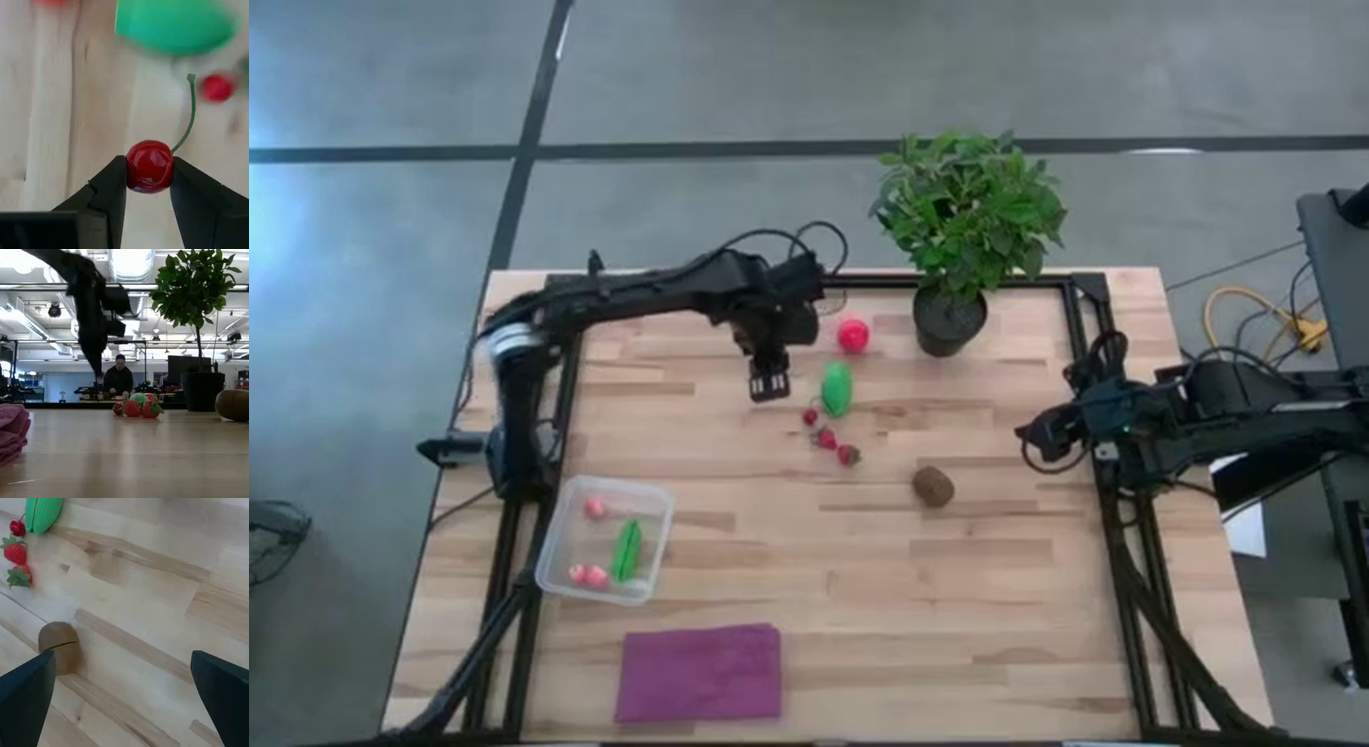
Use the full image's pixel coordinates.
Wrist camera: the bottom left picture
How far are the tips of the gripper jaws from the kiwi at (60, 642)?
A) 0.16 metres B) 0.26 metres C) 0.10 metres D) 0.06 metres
A)
